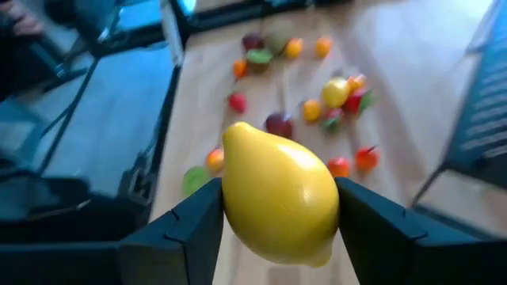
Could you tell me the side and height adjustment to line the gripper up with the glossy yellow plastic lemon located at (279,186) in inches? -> 0.2 left / 0.5 up
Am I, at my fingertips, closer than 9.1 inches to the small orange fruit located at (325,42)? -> No
